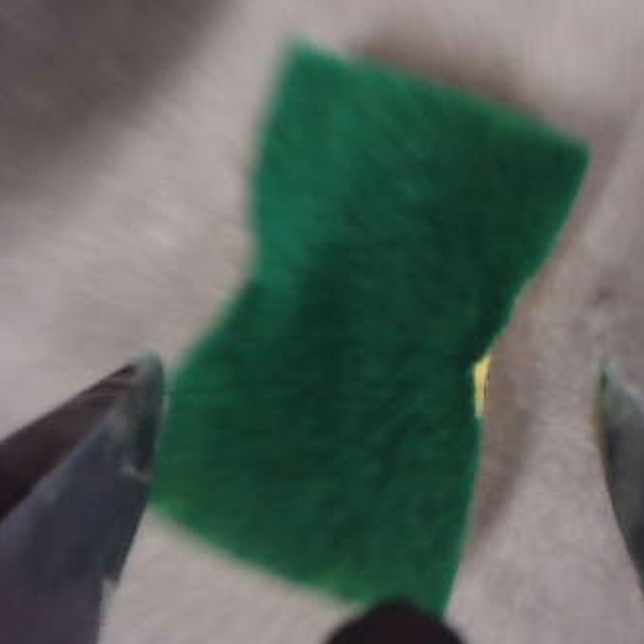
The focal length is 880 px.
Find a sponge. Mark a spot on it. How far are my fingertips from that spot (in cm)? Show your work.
Where the fingertips would meet: pixel (379, 378), depth ≈ 13.4 cm
Sponge: pixel (319, 443), depth ≈ 17.1 cm
Ahead = object depth − fingertip depth = 17.1 − 13.4 = 3.7 cm
Right of the fingertips ≈ -1.2 cm
Down from the fingertips ≈ 2.0 cm
Straight-line distance = √(ahead² + right² + down²) = √(3.7² + (-1.2)² + 2.0²) = 4.4 cm
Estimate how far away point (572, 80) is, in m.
0.21
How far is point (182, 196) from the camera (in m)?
0.21
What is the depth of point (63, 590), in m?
0.10
